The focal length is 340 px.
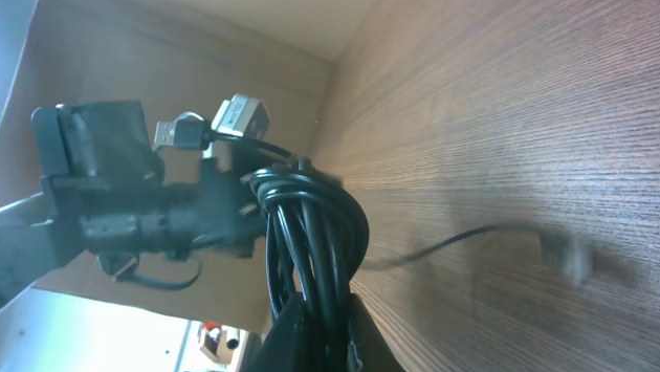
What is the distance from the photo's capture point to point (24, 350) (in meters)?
2.113

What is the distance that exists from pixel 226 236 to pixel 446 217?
0.576ft

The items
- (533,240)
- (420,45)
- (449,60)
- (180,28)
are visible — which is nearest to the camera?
(533,240)

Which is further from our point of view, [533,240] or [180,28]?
[180,28]

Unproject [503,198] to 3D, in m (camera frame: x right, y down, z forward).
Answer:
(0.118, 0.009, 0.230)

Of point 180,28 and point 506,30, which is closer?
point 506,30

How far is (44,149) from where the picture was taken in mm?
249

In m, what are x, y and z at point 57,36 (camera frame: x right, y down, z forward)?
(-0.674, -0.370, 0.827)

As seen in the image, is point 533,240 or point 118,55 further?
point 118,55

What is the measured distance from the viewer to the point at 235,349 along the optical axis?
1864 mm

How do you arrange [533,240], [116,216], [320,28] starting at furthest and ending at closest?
[320,28]
[116,216]
[533,240]

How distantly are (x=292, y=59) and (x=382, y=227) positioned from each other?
680mm

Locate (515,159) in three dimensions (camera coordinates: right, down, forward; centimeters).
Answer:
(12.6, -1.8, 22.9)

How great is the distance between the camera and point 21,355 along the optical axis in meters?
2.110

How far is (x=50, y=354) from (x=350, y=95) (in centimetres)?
263.1

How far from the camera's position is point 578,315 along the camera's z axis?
0.538 feet

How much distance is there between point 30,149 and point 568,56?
107.3cm

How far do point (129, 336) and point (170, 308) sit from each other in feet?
5.710

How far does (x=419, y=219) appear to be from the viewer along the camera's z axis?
322 millimetres

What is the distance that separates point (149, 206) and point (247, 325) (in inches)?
29.29

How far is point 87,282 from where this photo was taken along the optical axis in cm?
82.0

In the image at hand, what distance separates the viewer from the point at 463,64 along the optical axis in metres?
0.321

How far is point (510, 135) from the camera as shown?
0.783ft
